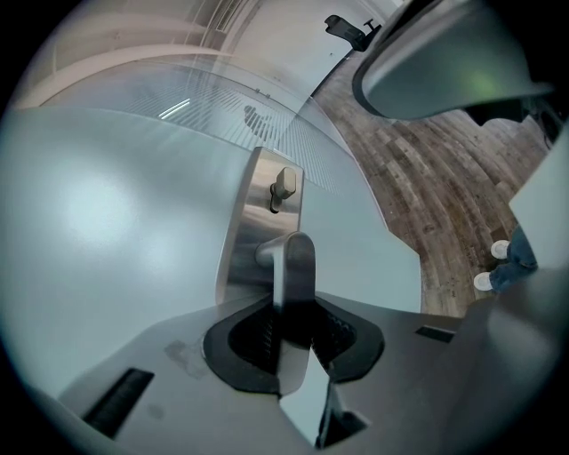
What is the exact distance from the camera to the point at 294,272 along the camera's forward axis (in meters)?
0.081

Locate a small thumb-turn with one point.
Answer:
[284,182]

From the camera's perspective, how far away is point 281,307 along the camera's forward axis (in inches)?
3.02

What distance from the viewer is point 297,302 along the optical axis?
0.262 ft

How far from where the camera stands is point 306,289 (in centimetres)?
8.2

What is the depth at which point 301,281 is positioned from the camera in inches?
3.22

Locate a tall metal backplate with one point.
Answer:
(253, 213)

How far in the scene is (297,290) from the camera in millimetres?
81
